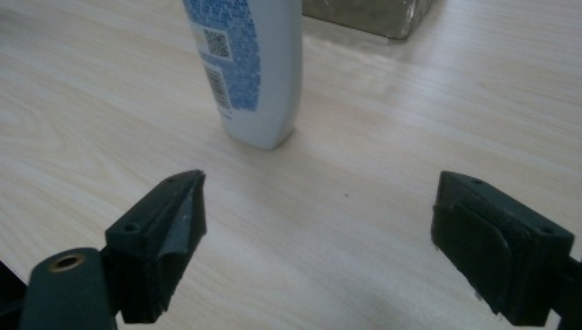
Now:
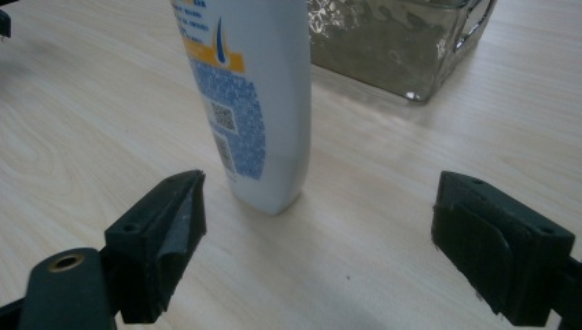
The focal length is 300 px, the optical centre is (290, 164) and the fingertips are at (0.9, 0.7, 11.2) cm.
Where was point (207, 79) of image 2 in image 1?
[199, 1]
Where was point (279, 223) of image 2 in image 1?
[276, 156]
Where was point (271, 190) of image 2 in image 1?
[265, 128]
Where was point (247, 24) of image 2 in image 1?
out of view
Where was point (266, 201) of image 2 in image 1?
[262, 138]
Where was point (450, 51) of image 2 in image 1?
out of view
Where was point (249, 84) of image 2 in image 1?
[242, 1]
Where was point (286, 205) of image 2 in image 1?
[280, 140]
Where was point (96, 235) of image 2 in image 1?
[99, 186]
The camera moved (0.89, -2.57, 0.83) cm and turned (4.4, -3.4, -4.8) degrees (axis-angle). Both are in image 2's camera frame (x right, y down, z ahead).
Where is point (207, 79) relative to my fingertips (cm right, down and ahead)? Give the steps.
Match in image 1: (199, 1)
Lens distortion: small
Corrected for the turn = (199, 1) rotated by (-4.4, 3.4, 4.8) degrees = (233, 26)
Shift in y = 26 - 79 = -53 px
Pixels from centre = 26 - 164 = -138 px
Depth = (focal length × move down - pixels from centre × move ahead) / shift = (300 × (-2.57) - (-138) × 0.83) / (-53) = (-771 - (-114.54)) / (-53) = -656.46 / (-53) = 12.4 cm
Right of the camera = (x - centre x) × depth / focal length = (207 - 290) × 12.4 / 300 = -3.4 cm
Down from the camera = (y - centre y) × depth / focal length = (79 - 164) × 12.4 / 300 = -3.5 cm
From the fingertips = (right, down, depth) - fingertips = (-3.4, -3.5, 12.4) - (0.9, 0.7, 11.2) = (-4.3, -4.2, 1.2) cm
Would closing now pinch that exact spot? no
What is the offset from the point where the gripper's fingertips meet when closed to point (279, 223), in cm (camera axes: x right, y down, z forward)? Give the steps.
Match in image 1: (276, 156)
Lens distortion: small
Corrected for the turn = (276, 156) rotated by (-4.4, 3.4, 4.8) degrees = (294, 179)
Shift in y = 179 - 223 = -44 px
Pixels from centre = 179 - 164 = 15 px
Depth = (focal length × move down - pixels from centre × move ahead) / shift = (300 × (-2.57) - 15 × 0.83) / (-44) = (-771 - 12.45) / (-44) = -783.45 / (-44) = 17.8 cm
Right of the camera = (x - centre x) × depth / focal length = (279 - 290) × 17.8 / 300 = -0.7 cm
Down from the camera = (y - centre y) × depth / focal length = (223 - 164) × 17.8 / 300 = 3.5 cm
From the fingertips = (right, down, depth) - fingertips = (-0.7, 3.5, 17.8) - (0.9, 0.7, 11.2) = (-1.6, 2.8, 6.6) cm
Would closing now pinch that exact spot? no
